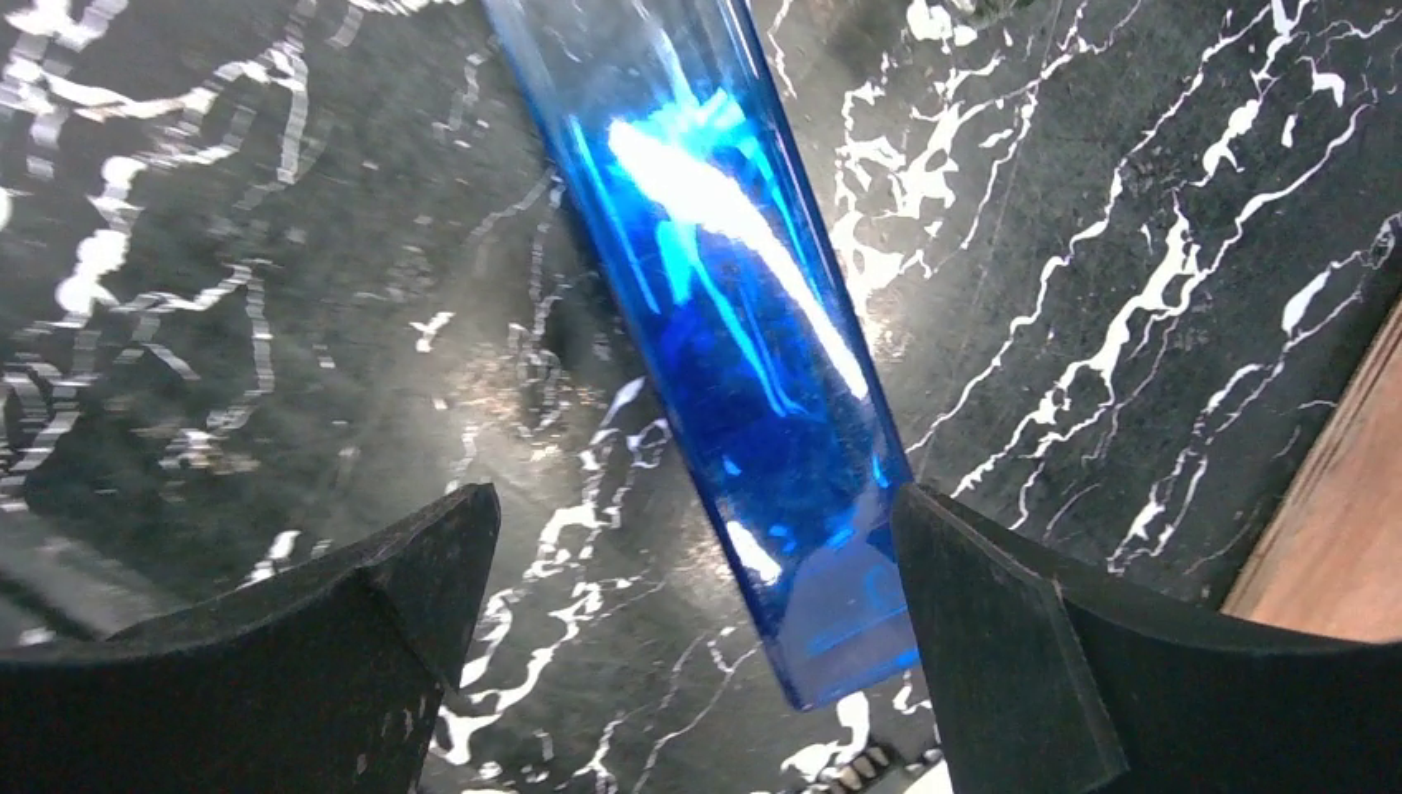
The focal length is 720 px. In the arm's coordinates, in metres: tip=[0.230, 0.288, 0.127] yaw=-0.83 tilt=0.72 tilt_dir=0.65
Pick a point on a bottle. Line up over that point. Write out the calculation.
Bottle: pixel (744, 366)
Going straight down, the gripper lands at: (678, 446)
Gap right in the picture ≈ 0.017 m
Gap up in the picture ≈ 0.022 m
Picture right, in the arm's axes = (cos(yaw), sin(yaw)) = (cos(-0.83), sin(-0.83)) = (0.675, -0.738)
Picture up, in the arm's axes = (-sin(yaw), cos(yaw)) = (0.738, 0.675)
Move = gap right × picture right + gap up × picture up = 0.017 × (0.675, -0.738) + 0.022 × (0.738, 0.675) = (0.028, 0.002) m
Target = tip + move = (0.230, 0.288) + (0.028, 0.002) = (0.258, 0.290) m
Distance to move = √(0.028² + 0.002²) = 0.028 m
Lined up before the move (within 0.02 m)? 0.028 ≥ 0.02, so no
